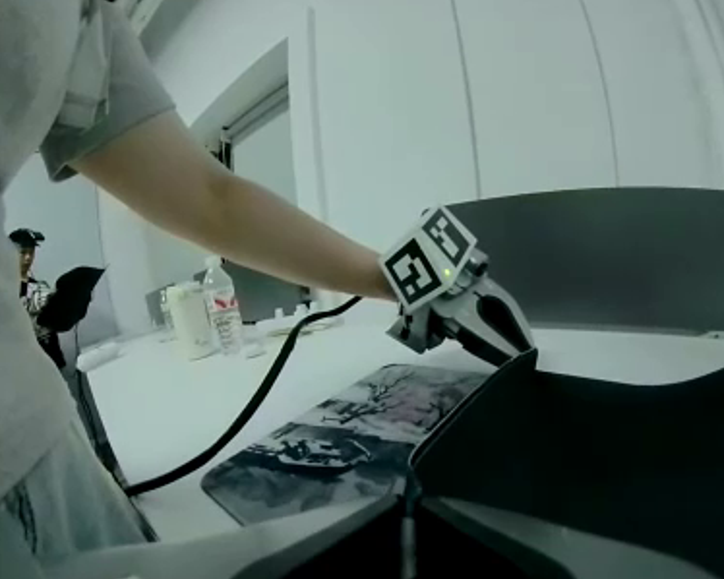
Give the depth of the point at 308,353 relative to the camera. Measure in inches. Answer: Approximately 22.2 inches.
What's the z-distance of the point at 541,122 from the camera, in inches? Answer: Estimated at 21.2 inches.
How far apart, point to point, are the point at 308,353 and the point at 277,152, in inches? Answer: About 42.3 inches apart.
